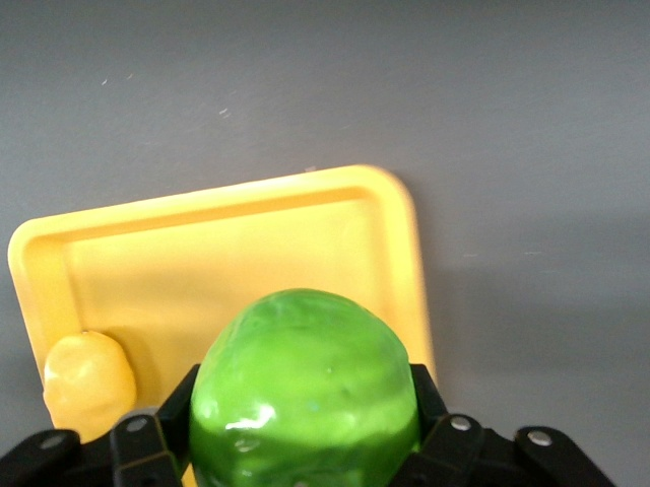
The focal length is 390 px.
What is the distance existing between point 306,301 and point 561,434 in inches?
3.23

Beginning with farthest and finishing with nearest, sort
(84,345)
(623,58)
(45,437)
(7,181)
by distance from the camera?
(7,181)
(84,345)
(623,58)
(45,437)

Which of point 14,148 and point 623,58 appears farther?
point 14,148

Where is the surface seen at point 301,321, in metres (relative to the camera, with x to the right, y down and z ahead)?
(-0.008, 0.024, 0.126)

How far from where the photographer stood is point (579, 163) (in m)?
0.266

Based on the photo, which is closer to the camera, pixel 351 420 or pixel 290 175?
pixel 351 420

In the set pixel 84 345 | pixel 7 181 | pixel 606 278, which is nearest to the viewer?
pixel 606 278

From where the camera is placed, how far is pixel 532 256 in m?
0.281

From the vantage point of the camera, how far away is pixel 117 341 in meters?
0.346

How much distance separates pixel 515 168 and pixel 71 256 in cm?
36.6

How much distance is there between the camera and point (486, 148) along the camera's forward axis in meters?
0.274

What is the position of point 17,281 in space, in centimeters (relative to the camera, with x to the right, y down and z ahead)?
(-25.6, 3.0, 32.1)

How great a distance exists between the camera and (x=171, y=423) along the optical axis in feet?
0.388

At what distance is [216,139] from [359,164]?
11.2cm

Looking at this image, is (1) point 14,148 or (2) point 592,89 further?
(1) point 14,148

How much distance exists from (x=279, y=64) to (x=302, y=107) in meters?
0.035

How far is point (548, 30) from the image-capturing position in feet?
0.841

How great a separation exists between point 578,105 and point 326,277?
21.1 cm

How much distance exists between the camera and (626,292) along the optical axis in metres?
0.275

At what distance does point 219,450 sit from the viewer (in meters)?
0.110

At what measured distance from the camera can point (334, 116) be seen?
0.941 ft

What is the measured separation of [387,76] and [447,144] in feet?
0.210

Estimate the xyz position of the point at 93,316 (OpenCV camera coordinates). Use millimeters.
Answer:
(-207, 63, 345)
